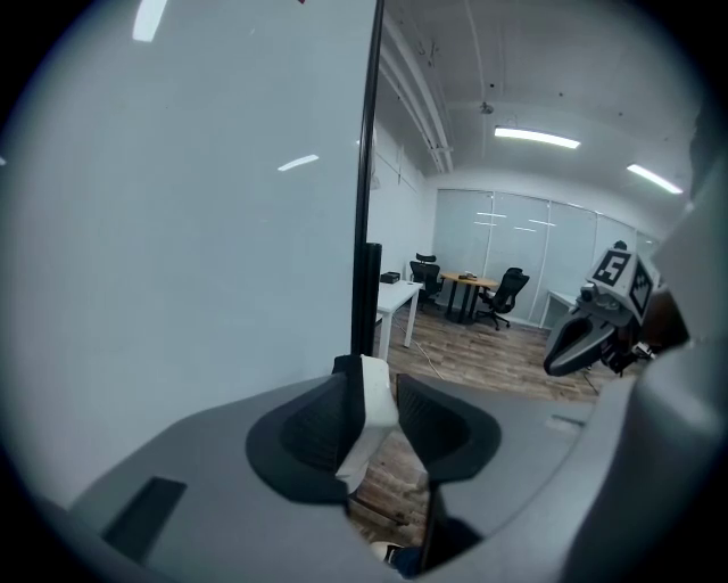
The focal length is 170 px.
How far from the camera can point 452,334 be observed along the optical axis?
2.375m

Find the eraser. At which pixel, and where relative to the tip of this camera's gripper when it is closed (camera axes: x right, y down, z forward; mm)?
(366,394), offset (-7, 12, -12)

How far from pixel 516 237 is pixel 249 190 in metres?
4.051

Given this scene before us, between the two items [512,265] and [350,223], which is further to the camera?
[512,265]

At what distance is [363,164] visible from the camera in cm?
15.6

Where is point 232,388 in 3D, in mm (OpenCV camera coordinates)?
(-86, 64, 86)

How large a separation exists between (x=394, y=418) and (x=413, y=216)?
3.351 meters

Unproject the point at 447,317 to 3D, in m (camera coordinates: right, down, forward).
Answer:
(1.512, 0.485, 2.964)

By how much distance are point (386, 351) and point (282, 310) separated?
1.243 metres

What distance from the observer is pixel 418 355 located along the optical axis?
186.0cm

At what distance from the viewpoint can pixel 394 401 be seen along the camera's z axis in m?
0.100

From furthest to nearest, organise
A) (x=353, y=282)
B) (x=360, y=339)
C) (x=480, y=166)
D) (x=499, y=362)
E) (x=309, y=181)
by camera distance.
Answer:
(x=480, y=166) > (x=499, y=362) > (x=360, y=339) > (x=353, y=282) > (x=309, y=181)

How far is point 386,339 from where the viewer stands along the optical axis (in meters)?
1.220

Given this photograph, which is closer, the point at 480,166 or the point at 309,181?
the point at 309,181

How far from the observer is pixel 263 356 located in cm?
10.6

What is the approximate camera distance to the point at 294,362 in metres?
0.132

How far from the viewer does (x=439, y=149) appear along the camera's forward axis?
7.238 feet

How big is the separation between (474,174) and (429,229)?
1.516m
